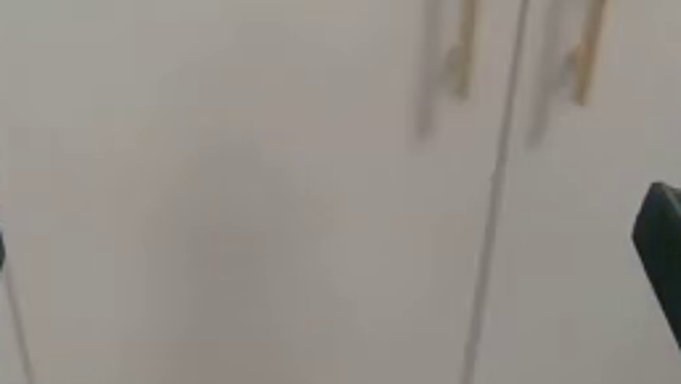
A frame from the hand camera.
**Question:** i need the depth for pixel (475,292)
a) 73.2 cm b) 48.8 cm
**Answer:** a)

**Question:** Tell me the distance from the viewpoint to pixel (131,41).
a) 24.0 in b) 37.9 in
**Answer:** a)

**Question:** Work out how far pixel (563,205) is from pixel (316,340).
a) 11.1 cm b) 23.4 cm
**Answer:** b)

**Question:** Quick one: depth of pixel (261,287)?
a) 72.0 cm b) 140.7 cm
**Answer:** a)

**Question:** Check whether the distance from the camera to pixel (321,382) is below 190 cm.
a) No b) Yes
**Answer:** b)

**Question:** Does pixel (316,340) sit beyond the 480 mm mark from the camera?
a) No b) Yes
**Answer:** b)

